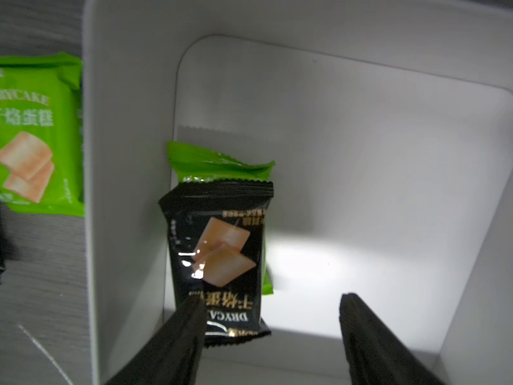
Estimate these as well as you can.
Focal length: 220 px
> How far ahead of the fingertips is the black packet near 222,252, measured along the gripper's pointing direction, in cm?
0.9 cm
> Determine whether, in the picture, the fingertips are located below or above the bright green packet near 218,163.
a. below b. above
a
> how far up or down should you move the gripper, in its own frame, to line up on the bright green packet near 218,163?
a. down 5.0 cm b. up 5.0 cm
b
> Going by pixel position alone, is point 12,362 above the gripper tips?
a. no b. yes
a
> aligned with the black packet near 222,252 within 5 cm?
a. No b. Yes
b
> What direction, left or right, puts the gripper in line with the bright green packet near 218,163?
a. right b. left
b
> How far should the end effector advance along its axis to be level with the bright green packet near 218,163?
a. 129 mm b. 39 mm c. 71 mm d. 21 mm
b
